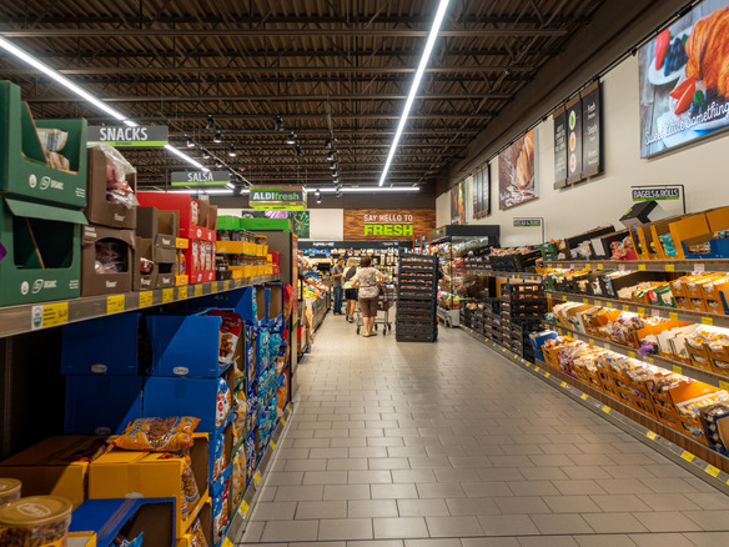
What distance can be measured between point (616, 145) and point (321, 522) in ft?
19.6

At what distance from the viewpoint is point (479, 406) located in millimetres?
4979

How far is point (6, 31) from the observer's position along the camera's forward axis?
7.39 m

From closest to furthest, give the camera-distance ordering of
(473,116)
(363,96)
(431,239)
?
(363,96)
(473,116)
(431,239)

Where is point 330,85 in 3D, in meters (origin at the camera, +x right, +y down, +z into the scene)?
(-0.79, -4.42, 10.78)

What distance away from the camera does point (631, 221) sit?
474 centimetres

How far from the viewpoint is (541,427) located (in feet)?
14.1

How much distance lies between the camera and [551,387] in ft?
18.5

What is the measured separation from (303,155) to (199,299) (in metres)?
14.4

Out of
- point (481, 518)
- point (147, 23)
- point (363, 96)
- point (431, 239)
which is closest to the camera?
point (481, 518)

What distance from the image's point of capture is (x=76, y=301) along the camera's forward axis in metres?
1.22

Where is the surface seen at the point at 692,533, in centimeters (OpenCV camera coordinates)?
(189, 150, 252)

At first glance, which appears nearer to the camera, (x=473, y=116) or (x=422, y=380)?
(x=422, y=380)

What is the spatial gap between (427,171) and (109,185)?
59.7ft

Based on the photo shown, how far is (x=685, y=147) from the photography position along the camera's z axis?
466 centimetres

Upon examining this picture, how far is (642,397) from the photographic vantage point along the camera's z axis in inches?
153

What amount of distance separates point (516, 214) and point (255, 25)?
259 inches

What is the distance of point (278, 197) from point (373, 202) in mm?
8791

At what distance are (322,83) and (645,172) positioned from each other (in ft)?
24.4

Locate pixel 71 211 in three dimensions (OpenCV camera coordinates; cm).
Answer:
(-75, -16, 122)

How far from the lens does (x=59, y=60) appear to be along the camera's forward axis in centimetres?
932

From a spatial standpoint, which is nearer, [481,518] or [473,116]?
[481,518]

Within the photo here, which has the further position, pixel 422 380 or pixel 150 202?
pixel 422 380
